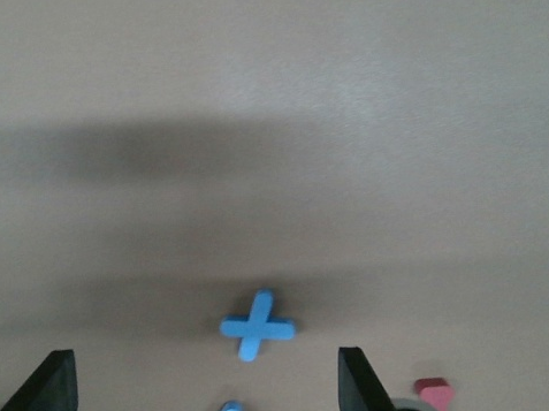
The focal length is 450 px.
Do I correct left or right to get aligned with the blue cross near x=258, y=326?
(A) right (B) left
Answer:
(A) right
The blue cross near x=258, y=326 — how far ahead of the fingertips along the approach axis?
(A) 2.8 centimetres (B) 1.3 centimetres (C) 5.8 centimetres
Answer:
(C) 5.8 centimetres
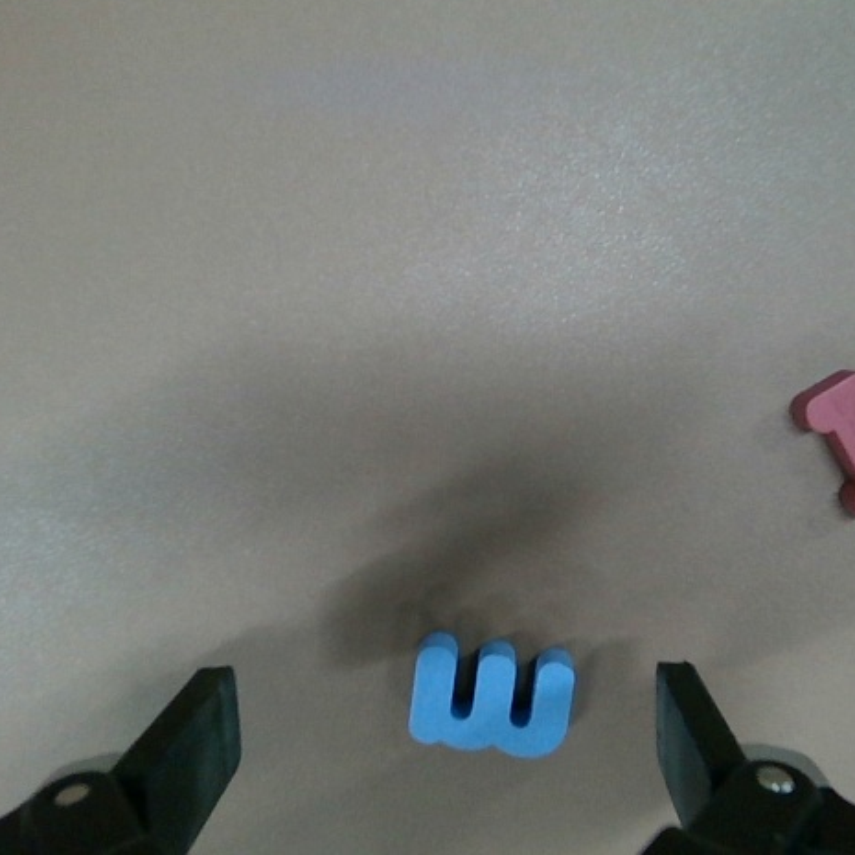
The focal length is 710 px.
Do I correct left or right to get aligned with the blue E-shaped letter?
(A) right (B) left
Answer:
(A) right
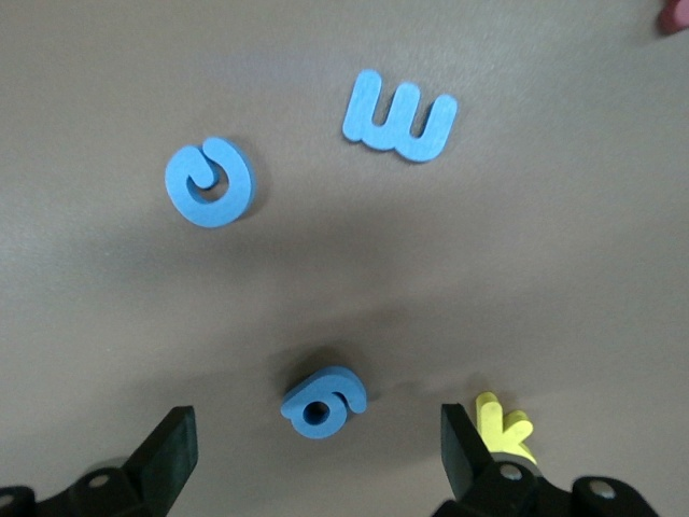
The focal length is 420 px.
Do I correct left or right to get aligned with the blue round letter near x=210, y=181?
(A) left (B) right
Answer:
(A) left
